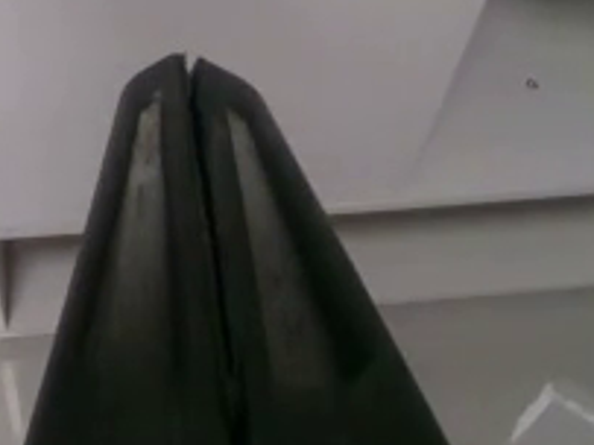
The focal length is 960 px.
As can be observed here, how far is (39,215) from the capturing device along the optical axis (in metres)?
0.426

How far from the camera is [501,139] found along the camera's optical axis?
0.505 metres

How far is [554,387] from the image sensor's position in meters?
0.587

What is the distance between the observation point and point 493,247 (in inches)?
24.06

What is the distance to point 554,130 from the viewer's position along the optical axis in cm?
51.4

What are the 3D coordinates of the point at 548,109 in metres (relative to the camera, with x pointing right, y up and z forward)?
(0.125, 0.059, 0.519)

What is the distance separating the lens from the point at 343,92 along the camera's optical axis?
1.316ft

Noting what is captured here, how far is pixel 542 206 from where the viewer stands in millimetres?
628

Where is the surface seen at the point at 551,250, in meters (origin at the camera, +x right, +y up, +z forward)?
(0.148, -0.015, 0.619)

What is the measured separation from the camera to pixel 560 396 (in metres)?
0.584

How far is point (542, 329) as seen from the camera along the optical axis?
0.604 metres
